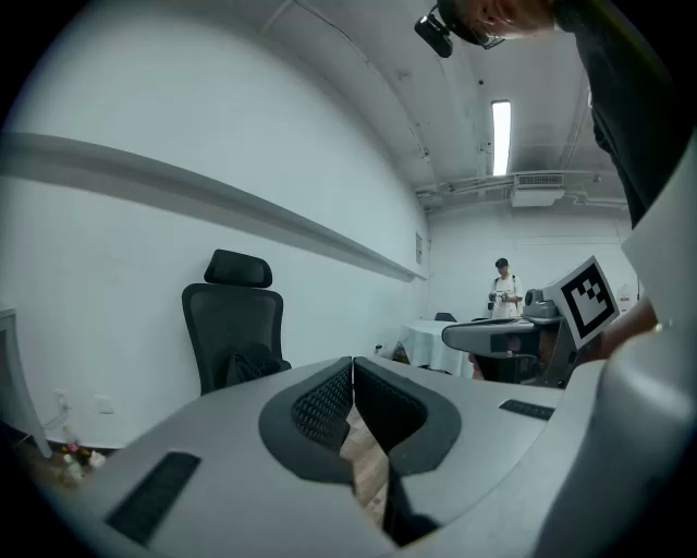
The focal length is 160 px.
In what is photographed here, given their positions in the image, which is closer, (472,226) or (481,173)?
(481,173)

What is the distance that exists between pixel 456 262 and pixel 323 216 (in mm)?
3006

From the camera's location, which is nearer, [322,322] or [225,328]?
[225,328]

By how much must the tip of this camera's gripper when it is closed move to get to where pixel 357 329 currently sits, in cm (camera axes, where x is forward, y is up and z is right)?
(142.9, -44.3, 7.6)

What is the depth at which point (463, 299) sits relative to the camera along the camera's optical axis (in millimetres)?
2771

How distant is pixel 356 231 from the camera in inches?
52.06

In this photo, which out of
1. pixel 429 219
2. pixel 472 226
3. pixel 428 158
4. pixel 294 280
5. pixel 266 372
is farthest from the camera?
pixel 429 219

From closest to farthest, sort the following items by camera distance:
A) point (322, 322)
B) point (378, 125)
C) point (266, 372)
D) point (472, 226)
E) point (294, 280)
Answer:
point (266, 372), point (294, 280), point (322, 322), point (378, 125), point (472, 226)

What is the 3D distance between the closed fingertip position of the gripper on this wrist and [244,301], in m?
0.81

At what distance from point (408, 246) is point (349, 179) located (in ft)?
4.57

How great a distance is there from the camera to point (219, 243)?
68.7 cm

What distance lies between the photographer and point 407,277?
2.63 m

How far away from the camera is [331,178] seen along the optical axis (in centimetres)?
109.6

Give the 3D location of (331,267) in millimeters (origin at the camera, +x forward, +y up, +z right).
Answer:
(1299, 85, -138)

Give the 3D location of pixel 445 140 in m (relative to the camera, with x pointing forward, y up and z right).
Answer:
(1.612, 1.843, 1.291)

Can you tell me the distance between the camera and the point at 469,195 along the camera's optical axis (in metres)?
2.69

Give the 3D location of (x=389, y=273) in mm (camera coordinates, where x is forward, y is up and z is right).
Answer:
(2086, 68, 521)

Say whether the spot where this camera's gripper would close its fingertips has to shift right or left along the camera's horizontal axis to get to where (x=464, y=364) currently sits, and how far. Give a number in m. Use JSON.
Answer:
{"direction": "right", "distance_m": 0.917}

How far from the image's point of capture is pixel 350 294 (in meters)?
1.47

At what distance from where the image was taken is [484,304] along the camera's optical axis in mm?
2510

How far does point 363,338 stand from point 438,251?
264.8 centimetres

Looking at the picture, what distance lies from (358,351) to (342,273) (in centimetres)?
80.1

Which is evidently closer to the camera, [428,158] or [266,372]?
[266,372]

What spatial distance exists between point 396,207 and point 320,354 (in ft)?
6.28

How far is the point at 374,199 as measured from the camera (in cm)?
155.9

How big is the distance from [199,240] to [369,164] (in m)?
1.66

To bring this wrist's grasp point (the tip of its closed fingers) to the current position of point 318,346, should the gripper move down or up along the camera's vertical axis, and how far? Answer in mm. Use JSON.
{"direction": "down", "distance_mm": 453}
